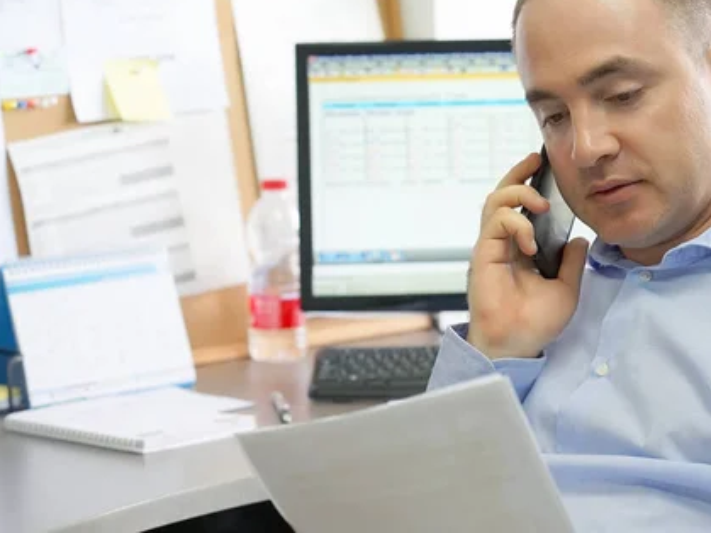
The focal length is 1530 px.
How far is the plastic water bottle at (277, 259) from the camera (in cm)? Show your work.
Endpoints: (274, 178), (277, 362)
Actual size ≈ 29.5 cm
Size in pixels = √((277 - 274)² + (362 - 178)²) = 184 px
Distance = focal length × actual size / size in pixels = 1530 × 29.5 / 184 = 245.3 cm
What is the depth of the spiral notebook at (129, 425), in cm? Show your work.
Endpoints: (20, 433), (248, 401)
Actual size ≈ 30.2 cm
Size in pixels = √((248 - 20)² + (433 - 401)²) = 230 px
Distance = focal length × actual size / size in pixels = 1530 × 30.2 / 230 = 200.9 cm
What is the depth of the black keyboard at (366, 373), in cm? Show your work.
Endpoints: (312, 374), (432, 372)
Actual size ≈ 17.2 cm
Size in pixels = √((432 - 312)² + (374 - 372)²) = 120 px
Distance = focal length × actual size / size in pixels = 1530 × 17.2 / 120 = 219.3 cm
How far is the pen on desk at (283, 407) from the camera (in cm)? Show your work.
Endpoints: (274, 391), (288, 423)
Actual size ≈ 4.7 cm
Size in pixels = √((288 - 274)² + (423 - 391)²) = 35 px
Distance = focal length × actual size / size in pixels = 1530 × 4.7 / 35 = 205.5 cm
